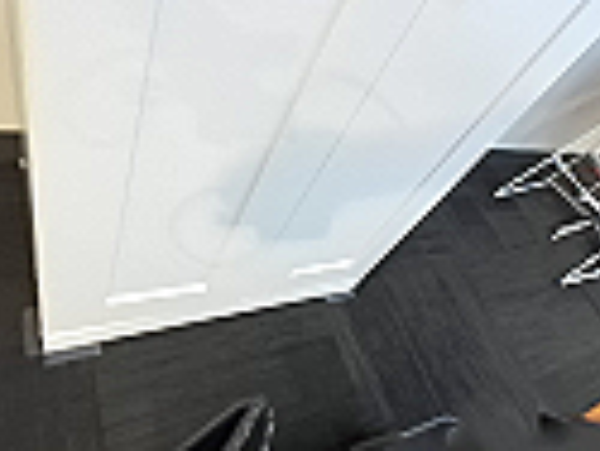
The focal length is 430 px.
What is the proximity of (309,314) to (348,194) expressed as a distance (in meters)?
0.510

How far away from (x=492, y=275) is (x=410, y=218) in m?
0.829

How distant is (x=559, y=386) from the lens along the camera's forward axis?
4.555 ft

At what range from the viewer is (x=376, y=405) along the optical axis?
1.102 meters

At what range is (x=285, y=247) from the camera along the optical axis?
876 millimetres

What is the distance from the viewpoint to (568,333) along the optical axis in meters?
1.577

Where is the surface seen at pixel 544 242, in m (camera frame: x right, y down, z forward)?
(1.121, 0.077, 1.910)

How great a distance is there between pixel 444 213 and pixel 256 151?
4.292ft

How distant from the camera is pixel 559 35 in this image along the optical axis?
24.98 inches

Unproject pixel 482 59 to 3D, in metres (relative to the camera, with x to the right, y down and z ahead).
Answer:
(0.269, -0.244, 0.625)

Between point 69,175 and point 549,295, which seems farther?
point 549,295

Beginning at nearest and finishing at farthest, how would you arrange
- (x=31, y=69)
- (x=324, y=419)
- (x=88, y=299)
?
(x=31, y=69) → (x=88, y=299) → (x=324, y=419)

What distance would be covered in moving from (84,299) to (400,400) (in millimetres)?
822

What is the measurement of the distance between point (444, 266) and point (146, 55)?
1336 millimetres

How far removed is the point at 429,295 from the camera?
1426 mm

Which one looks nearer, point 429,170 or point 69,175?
point 69,175

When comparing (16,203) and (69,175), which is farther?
(16,203)

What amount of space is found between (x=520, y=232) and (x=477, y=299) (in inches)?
22.58

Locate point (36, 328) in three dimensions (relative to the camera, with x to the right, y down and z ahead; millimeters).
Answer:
(-550, 216, 915)

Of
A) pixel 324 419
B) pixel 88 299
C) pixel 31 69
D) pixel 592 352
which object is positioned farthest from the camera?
pixel 592 352

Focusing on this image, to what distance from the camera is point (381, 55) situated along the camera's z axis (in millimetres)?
554

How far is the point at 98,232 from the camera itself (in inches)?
24.86

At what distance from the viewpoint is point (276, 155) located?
2.090ft
